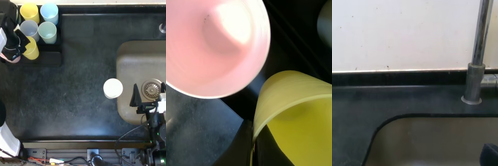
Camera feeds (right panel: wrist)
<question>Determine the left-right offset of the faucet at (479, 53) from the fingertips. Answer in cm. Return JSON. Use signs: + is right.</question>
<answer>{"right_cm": 16.7}</answer>
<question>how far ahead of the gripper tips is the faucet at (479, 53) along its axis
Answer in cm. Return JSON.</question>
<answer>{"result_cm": 28.6}</answer>
